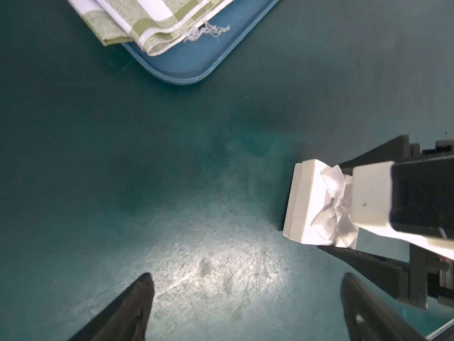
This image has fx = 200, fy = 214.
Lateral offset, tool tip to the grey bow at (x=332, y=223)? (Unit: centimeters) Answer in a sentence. Centering the tool tip on the grey bow at (x=332, y=223) calls for a sideways translation of 7.9 cm right.
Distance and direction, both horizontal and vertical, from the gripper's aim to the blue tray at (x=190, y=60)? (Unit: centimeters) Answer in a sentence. Getting the TCP in line with the blue tray at (x=190, y=60) takes 4.6 cm left and 9.1 cm up.
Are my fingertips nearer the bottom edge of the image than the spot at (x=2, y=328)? No.
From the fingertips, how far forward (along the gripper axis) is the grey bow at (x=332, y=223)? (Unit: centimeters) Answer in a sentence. Counting only the direction the gripper points, the grey bow at (x=332, y=223) is ahead of the jaw tips by 8.4 cm.
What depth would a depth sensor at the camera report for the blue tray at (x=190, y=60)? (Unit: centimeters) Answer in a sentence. The blue tray at (x=190, y=60) appears at a camera distance of 16.6 cm.
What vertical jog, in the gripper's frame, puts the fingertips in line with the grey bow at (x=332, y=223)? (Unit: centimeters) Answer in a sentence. The up/down offset of the grey bow at (x=332, y=223) from the tool axis, in the tool frame, is 3.5 cm down.
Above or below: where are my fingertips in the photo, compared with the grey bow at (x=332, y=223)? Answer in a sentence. In the photo, the fingertips are below the grey bow at (x=332, y=223).
